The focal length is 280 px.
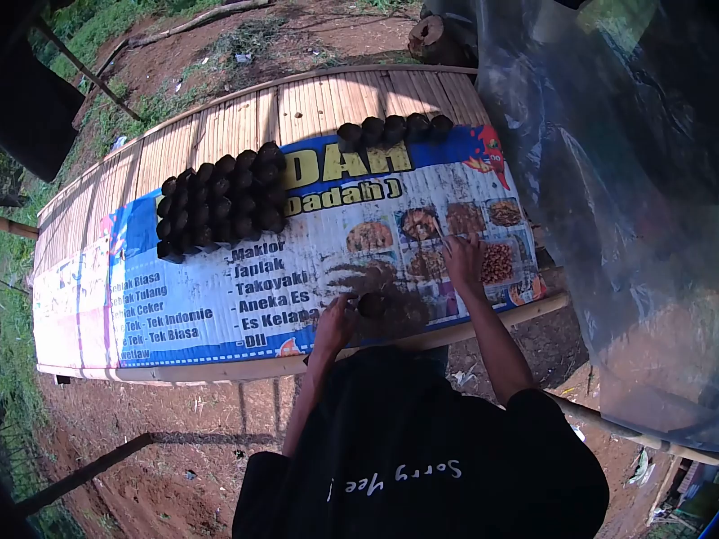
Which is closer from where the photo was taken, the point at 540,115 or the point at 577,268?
the point at 540,115

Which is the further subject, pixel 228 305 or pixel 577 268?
pixel 577 268

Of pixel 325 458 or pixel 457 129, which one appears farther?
pixel 457 129

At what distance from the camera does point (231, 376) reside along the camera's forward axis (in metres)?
0.641

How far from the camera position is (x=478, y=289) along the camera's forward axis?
53.2cm

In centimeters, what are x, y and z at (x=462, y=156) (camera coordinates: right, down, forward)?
(29.3, -32.5, 70.5)

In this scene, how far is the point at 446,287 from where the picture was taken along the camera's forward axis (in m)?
0.670

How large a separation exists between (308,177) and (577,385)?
217.3 cm

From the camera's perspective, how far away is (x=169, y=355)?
0.641 metres

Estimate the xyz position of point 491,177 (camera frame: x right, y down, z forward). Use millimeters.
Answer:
(381, -269, 703)

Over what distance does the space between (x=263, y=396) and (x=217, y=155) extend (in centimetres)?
126.4

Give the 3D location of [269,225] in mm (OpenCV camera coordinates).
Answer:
(-211, -104, 615)

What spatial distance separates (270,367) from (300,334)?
11.9cm

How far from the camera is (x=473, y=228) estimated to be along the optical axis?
0.687 meters

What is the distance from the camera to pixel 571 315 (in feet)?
4.716

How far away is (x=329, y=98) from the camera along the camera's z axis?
72.9 cm

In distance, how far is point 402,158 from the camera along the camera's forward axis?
70.4 cm

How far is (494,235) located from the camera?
68.1 cm

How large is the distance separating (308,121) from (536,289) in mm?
818

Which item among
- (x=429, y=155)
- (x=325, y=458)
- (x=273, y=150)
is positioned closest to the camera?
(x=325, y=458)

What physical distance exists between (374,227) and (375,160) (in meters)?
0.193

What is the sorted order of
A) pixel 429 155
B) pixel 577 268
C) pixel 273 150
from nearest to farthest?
pixel 273 150, pixel 429 155, pixel 577 268

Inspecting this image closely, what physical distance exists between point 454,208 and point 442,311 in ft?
0.897
